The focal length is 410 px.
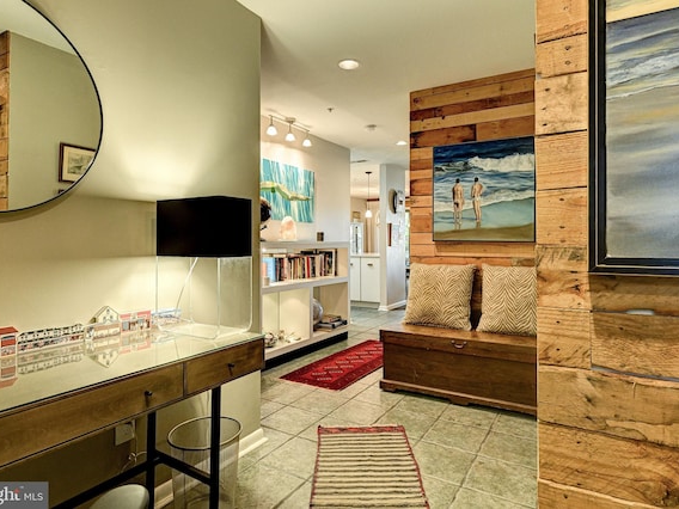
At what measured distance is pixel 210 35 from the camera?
2.24 meters

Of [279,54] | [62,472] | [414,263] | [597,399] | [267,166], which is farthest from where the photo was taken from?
[267,166]

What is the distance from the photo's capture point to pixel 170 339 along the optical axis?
1.74 m

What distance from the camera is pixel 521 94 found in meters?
3.46

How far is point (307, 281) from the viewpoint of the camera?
4.61 meters

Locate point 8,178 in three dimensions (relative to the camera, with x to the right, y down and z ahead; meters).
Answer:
(-1.14, -0.26, 1.44)

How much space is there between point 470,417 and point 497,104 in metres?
2.61

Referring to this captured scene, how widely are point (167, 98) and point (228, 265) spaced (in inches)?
34.7

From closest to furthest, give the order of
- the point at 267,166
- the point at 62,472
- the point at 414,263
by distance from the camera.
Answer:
1. the point at 62,472
2. the point at 414,263
3. the point at 267,166

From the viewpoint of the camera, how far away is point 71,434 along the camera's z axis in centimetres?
116

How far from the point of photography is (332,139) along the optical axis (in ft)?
17.9

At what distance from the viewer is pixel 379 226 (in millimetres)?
7038

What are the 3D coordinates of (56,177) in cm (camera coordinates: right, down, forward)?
(-106, -29, 156)

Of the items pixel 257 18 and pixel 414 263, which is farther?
pixel 414 263

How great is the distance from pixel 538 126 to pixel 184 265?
5.61 feet

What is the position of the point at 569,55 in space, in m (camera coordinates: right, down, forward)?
(0.62, -0.53, 1.09)

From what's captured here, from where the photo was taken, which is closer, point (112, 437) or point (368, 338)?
point (112, 437)

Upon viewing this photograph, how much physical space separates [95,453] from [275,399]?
1646 millimetres

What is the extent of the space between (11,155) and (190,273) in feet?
2.92

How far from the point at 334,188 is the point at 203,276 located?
3690 millimetres

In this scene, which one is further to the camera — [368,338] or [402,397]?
[368,338]

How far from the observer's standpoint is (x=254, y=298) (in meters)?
2.59

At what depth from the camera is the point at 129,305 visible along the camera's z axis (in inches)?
72.5
